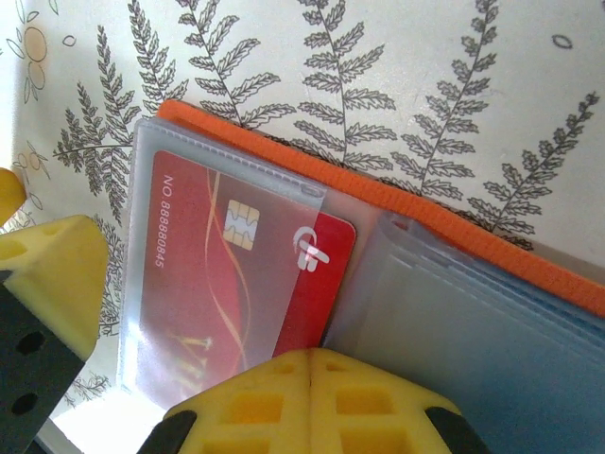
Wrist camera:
<question>quick q: the card holder located at column 425, row 220 farther from cam than the spot at column 111, row 170?
1) Yes
2) No</question>
<answer>2)</answer>
<question>From this vantage point, how far off is the spot at column 437, row 328?
1) 8 centimetres
2) 13 centimetres</question>
<answer>1)</answer>
<question>What's the depth to the spot at column 440, row 131?
1) 15 centimetres
2) 3 centimetres
3) 7 centimetres</question>
<answer>3)</answer>
<question>how far between the card holder located at column 425, row 220 and the spot at column 111, row 170
1) 7 centimetres
2) 10 centimetres
3) 5 centimetres</question>
<answer>2)</answer>
<question>Let me know the depth of the spot at column 549, row 312.
1) 7 centimetres
2) 11 centimetres</question>
<answer>1)</answer>
